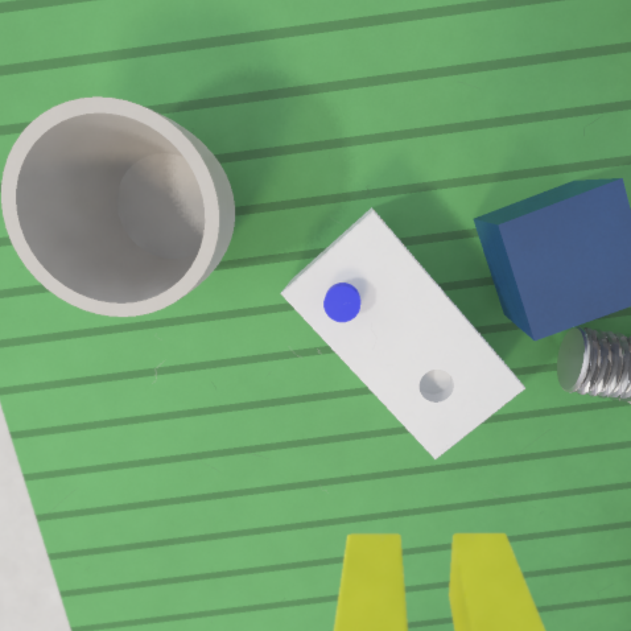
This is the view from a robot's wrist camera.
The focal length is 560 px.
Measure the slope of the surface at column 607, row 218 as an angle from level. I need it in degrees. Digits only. 0
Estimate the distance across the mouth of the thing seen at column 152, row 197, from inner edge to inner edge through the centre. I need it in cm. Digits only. 5.4
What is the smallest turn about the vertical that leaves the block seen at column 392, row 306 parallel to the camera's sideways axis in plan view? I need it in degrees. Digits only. 47
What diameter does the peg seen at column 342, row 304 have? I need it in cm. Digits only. 1.2
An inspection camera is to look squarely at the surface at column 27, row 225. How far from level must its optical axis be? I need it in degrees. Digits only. 2
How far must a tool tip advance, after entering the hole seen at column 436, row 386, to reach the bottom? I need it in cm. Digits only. 0.9
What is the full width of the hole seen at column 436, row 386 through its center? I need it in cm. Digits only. 1.3
